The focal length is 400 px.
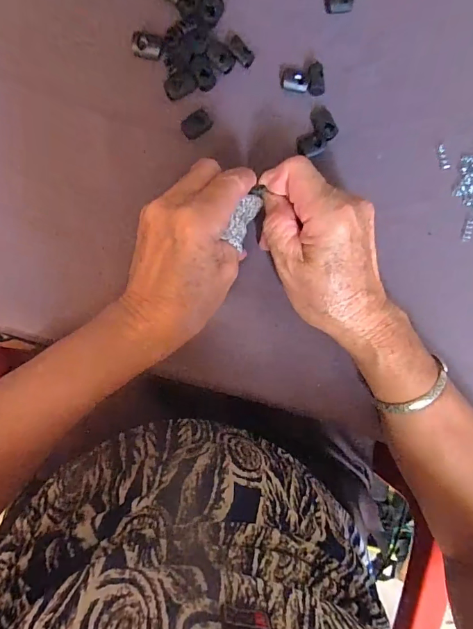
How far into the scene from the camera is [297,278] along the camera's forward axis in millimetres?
260

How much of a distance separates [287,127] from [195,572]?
1.027 feet

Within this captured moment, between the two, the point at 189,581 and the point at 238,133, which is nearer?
the point at 189,581

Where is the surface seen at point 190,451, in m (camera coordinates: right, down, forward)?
(-0.036, 0.107, 0.302)

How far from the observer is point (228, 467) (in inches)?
11.53

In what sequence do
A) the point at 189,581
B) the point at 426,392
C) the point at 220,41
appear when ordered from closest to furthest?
the point at 189,581 → the point at 426,392 → the point at 220,41

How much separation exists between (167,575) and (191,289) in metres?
0.163

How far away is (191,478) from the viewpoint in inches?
11.03

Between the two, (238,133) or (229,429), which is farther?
(229,429)

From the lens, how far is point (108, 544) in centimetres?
24.5

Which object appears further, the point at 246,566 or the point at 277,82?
the point at 277,82

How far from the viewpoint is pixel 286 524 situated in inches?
10.73

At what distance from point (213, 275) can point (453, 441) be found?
0.645 feet

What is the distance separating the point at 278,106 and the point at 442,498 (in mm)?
316

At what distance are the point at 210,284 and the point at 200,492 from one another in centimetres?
14.8

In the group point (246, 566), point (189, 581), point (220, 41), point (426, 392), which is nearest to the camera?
point (189, 581)

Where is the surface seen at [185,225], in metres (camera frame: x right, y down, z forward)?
(-0.028, -0.049, 0.228)

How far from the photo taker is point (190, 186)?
0.248 m

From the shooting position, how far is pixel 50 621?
0.180 meters

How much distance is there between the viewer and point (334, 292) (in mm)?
253

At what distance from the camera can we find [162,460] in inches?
11.68

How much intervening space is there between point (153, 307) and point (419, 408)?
0.620 ft

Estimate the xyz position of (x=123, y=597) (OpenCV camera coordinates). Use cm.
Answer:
(-5.8, 14.5, 19.2)
